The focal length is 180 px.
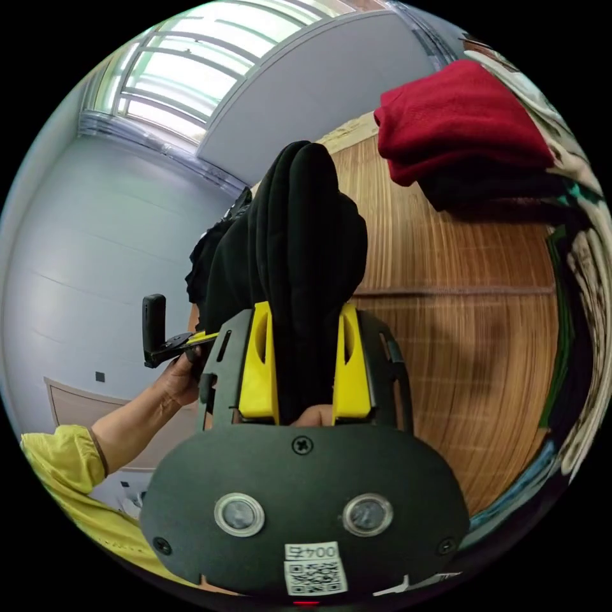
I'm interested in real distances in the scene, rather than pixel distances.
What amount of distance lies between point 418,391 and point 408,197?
40.2 centimetres

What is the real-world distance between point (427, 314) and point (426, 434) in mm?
205

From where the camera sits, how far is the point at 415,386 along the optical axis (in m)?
0.246

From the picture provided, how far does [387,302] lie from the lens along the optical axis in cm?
31.2

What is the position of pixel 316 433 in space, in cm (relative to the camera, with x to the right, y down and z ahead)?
(0.4, 3.8, 4.8)

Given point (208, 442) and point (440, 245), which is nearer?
point (208, 442)

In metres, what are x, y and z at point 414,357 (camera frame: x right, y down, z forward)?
(0.185, 0.077, 0.259)

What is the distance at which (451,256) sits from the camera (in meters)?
0.243

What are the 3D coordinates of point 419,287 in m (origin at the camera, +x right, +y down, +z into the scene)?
(0.206, -0.043, 0.276)

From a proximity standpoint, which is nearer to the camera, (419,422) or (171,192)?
(419,422)

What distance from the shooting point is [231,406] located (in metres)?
0.060

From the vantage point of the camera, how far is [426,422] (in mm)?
216

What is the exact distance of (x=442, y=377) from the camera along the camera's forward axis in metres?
0.221

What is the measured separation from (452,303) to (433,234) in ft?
0.457

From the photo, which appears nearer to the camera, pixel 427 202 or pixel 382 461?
pixel 382 461

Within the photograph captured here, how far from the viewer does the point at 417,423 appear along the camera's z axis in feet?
0.737

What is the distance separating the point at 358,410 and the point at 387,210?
1.417ft

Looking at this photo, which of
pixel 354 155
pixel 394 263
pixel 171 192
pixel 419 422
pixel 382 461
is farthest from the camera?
pixel 171 192

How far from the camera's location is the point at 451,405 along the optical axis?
0.648ft

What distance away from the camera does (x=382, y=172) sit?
37.2cm

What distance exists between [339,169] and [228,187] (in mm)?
1986

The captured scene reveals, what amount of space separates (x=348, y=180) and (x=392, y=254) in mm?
318

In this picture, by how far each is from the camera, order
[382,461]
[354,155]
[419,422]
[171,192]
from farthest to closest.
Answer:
[171,192] > [354,155] > [419,422] > [382,461]
